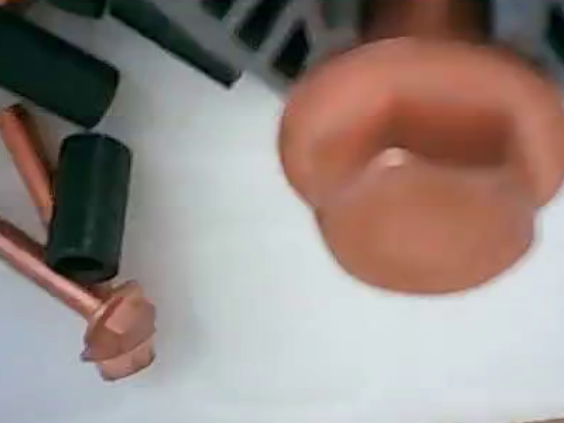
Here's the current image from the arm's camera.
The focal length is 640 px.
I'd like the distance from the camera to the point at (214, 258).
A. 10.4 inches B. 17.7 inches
A.

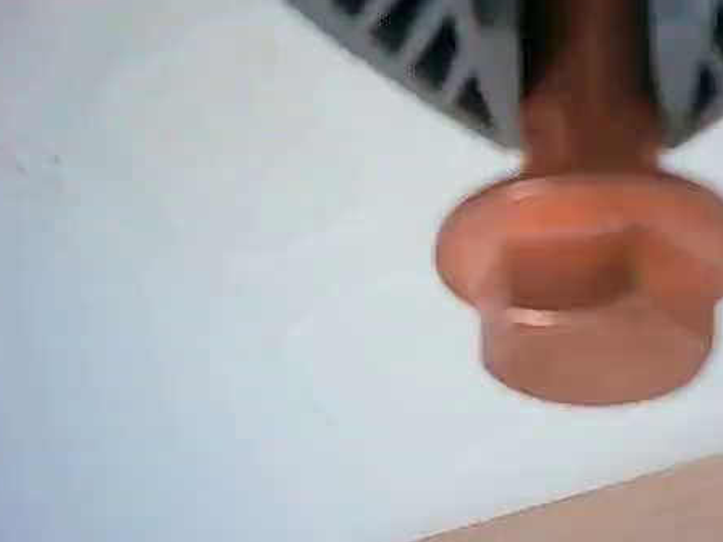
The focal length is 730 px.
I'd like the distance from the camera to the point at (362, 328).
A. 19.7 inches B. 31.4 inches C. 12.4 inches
C.

